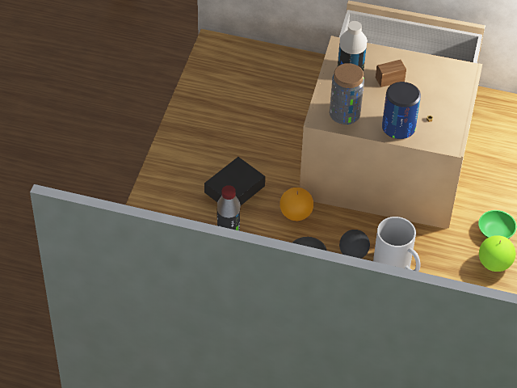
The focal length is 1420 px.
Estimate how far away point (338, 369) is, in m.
2.755
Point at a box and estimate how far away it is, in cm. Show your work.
Pixel: (237, 179)
Opposite edges: (222, 169), (247, 200)
Span in pixels = √((247 − 222)² + (200 − 169)²) = 40 px
Physical span ≈ 9.4 cm
Depth = focal length × physical span ÷ span in pixels = 1420 × 9.4 ÷ 40 = 333.7 cm
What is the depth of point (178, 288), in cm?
269.1
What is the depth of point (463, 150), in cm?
305.8
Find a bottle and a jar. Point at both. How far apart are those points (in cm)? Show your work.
Bottle: at (229, 209), depth ≈ 311.0 cm
Jar: at (346, 94), depth ≈ 301.9 cm
Gap across the image ≈ 35.4 cm
Depth gap = 311.0 − 301.9 = 9.1 cm
Distance = √(gap across the image² + depth gap²) = √(35.4² + 9.1²) = 36.6 cm
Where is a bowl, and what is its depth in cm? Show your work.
Pixel: (497, 224)
Opposite edges: (497, 234), (498, 210)
Span in pixels = √((498 − 497)² + (234 − 210)²) = 24 px
Physical span ≈ 5.7 cm
Depth = focal length × physical span ÷ span in pixels = 1420 × 5.7 ÷ 24 = 337.2 cm
